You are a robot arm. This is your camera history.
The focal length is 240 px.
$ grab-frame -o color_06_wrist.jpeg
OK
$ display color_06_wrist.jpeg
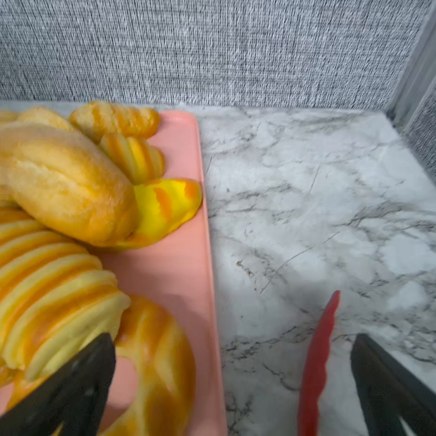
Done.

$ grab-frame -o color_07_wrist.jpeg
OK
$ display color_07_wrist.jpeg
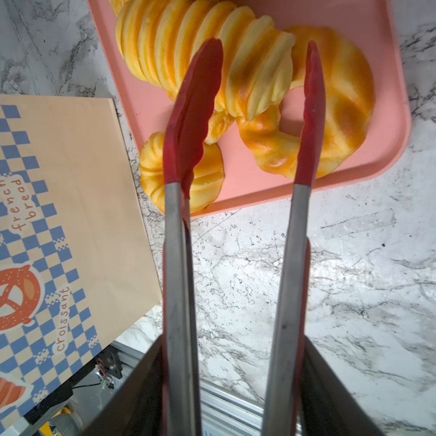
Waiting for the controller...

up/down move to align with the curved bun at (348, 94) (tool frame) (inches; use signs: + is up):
3
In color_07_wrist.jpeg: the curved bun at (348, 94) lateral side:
right
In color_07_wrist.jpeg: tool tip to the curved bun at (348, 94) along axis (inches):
5
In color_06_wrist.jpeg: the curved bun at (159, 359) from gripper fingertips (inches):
3
